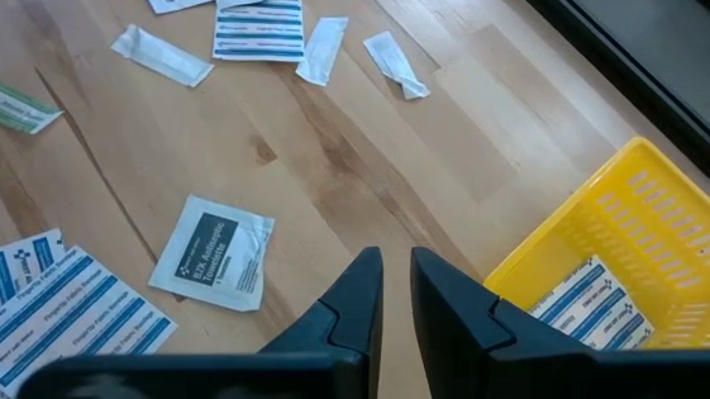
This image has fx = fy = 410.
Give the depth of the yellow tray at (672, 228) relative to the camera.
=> Its depth is about 24.2 centimeters.
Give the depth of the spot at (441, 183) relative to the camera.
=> Its depth is about 26.4 centimeters.
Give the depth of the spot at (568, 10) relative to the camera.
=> Its depth is about 33.7 centimeters.
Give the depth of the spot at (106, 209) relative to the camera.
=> Its depth is about 21.9 centimeters.
